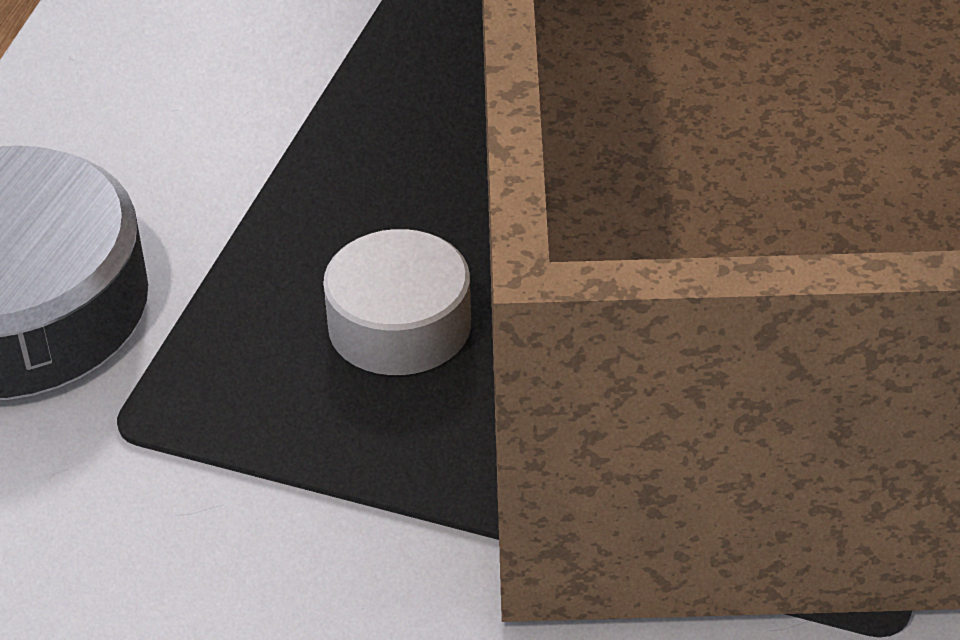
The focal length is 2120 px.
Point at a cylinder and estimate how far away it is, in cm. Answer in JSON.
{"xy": [398, 301], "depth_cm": 62.8}
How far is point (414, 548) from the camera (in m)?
0.592
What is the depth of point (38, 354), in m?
0.621
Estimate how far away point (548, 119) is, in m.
0.716
